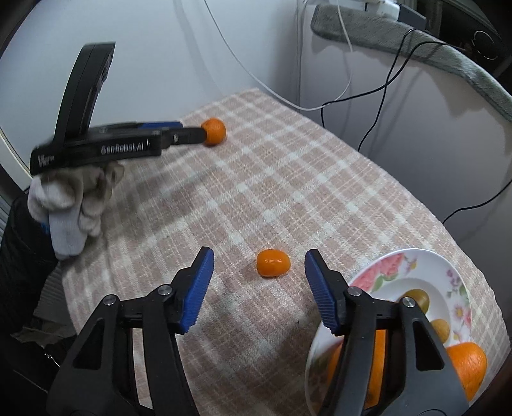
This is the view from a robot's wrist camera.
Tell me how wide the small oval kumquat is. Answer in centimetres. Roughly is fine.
approximately 3 cm
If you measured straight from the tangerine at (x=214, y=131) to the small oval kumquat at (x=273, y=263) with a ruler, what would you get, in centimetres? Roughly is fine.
approximately 19 cm
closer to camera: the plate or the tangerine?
the plate
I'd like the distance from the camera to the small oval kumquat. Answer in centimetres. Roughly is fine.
approximately 15 cm
